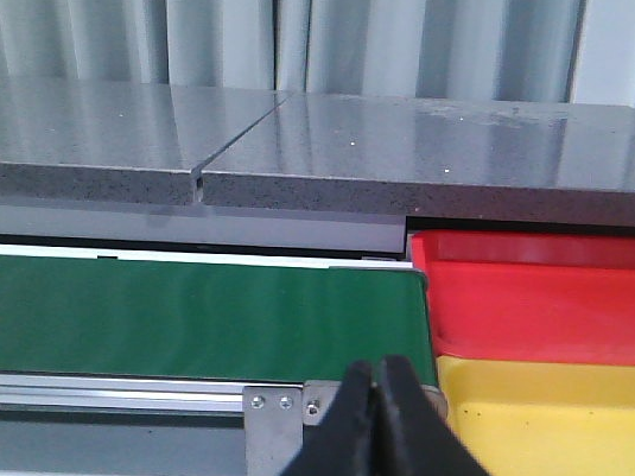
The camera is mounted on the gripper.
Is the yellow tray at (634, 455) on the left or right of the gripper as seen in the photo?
right
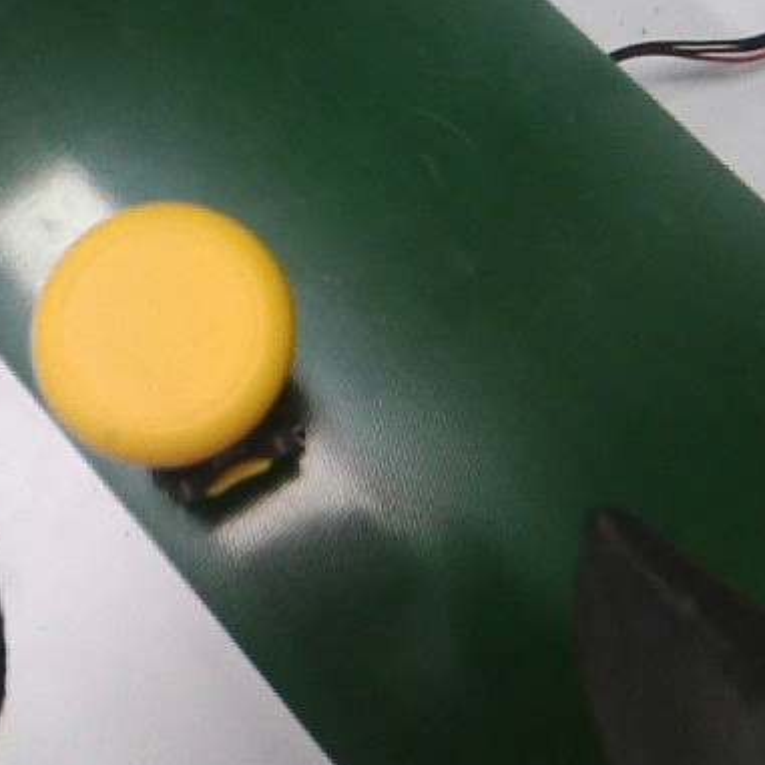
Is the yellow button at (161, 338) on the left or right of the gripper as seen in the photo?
left
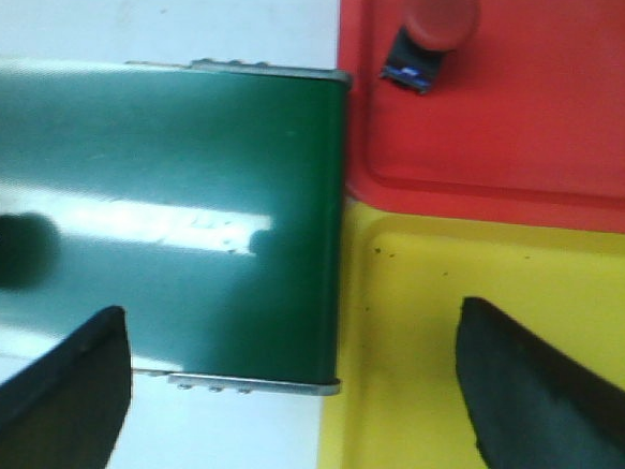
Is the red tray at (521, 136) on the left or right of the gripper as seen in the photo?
right
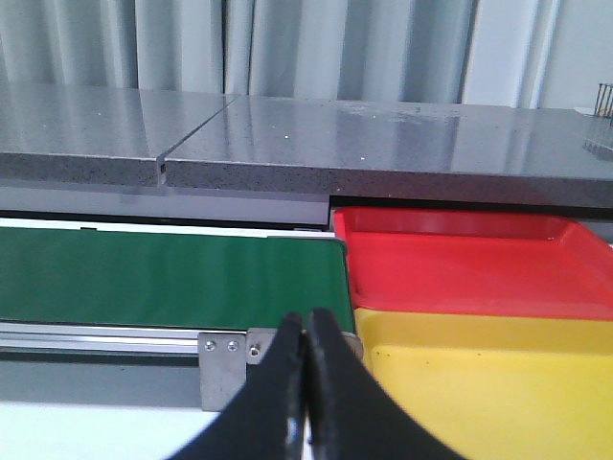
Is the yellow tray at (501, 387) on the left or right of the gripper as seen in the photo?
right
